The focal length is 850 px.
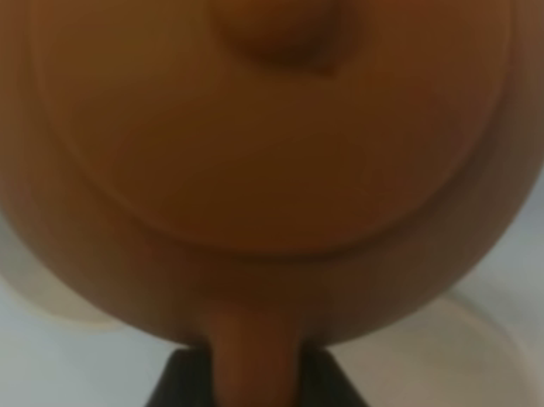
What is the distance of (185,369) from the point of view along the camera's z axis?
0.315 feet

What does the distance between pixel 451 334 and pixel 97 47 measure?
0.636 ft

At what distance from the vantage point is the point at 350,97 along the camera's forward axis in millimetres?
98

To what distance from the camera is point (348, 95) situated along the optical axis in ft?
0.321

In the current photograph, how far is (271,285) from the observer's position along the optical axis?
99 mm

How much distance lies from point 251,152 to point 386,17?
22mm

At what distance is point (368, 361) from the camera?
28.0 centimetres

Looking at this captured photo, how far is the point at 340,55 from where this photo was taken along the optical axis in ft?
0.319

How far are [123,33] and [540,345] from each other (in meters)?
0.222

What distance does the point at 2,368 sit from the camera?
1.028ft

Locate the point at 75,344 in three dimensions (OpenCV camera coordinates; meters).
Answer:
(-0.067, 0.048, 0.296)

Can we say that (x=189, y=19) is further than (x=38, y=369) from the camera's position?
No

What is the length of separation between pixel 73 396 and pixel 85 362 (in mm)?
20

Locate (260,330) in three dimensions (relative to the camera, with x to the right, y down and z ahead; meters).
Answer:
(-0.001, 0.014, 0.099)

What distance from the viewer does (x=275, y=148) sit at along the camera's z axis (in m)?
0.096

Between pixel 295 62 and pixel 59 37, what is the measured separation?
27 mm

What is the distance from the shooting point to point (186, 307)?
0.102 m

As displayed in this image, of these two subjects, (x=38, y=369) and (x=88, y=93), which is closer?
(x=88, y=93)

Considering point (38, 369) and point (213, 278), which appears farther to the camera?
point (38, 369)

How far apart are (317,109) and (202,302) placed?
0.086ft

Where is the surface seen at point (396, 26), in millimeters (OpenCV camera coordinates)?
(14, -20, 99)
